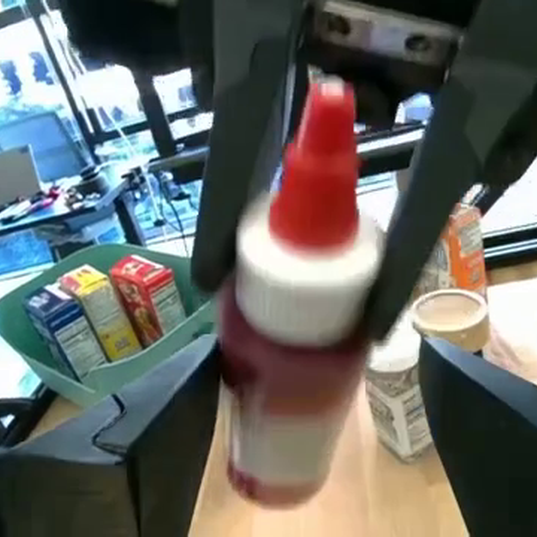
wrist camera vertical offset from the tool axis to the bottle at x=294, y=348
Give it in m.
0.012 up
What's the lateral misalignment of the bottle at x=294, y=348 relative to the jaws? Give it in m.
0.006 left
